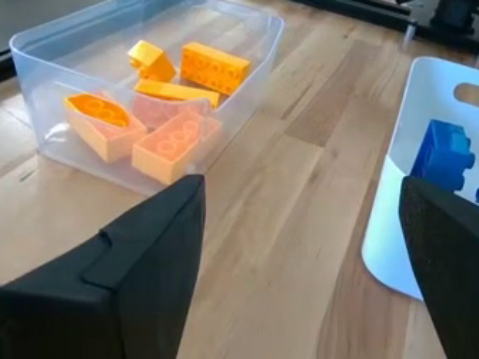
Checking alignment with the yellow-orange blocks seen at (163, 105): does the arm go left or right? -> Left
What's the forward offset of the yellow-orange blocks seen at (163, 105) from the fingertips along the tool axis? Don't use digits. -> Fifteen centimetres
